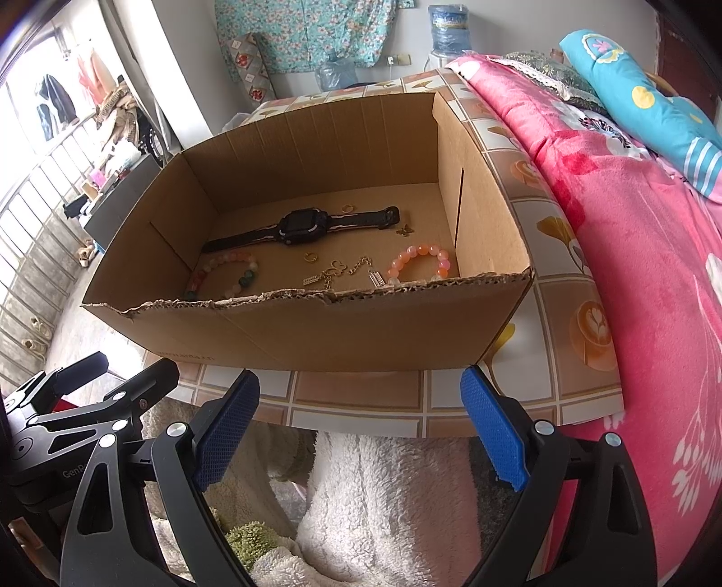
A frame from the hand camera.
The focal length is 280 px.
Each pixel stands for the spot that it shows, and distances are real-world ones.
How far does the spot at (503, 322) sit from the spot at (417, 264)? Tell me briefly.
About 5.1 inches, straight-line.
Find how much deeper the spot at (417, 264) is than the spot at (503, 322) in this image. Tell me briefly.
Roughly 4.7 inches.
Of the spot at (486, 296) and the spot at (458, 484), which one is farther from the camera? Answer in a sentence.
The spot at (458, 484) is further.
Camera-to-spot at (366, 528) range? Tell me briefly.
6.6 inches or so.
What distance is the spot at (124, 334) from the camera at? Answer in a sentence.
The depth is 6.7 inches.
